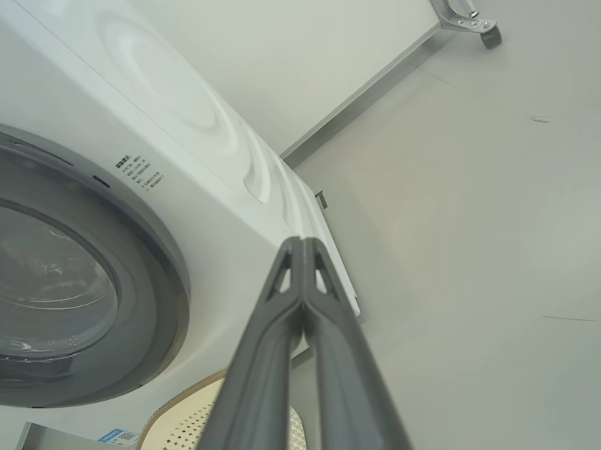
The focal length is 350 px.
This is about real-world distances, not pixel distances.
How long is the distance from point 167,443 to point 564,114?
3.056ft

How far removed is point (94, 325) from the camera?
510mm

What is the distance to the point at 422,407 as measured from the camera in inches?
18.86

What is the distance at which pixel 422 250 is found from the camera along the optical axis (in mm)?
653

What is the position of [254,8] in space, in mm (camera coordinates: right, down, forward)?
(-112, -526, 869)

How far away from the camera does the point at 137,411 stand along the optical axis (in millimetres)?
630

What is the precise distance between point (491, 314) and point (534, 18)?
781mm

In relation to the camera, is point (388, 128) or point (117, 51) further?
point (388, 128)

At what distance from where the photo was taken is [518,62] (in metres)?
0.81

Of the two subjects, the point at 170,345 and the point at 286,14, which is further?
the point at 286,14

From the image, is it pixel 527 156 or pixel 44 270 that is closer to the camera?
pixel 44 270

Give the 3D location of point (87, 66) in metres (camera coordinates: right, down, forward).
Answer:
(-0.223, -0.167, 0.365)

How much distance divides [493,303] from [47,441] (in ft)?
4.43

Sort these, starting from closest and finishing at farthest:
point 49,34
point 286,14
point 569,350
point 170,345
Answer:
point 49,34 → point 569,350 → point 170,345 → point 286,14

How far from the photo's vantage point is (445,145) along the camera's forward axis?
792mm

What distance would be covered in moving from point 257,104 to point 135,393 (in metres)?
0.77

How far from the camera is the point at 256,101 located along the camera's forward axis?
3.236 feet

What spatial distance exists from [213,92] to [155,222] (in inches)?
19.03

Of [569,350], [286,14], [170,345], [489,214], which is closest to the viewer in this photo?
[569,350]

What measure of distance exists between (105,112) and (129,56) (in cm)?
17.9

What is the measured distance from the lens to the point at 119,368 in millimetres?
497

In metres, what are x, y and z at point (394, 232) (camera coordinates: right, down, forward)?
(0.191, 0.016, 0.725)

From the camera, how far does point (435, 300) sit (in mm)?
574
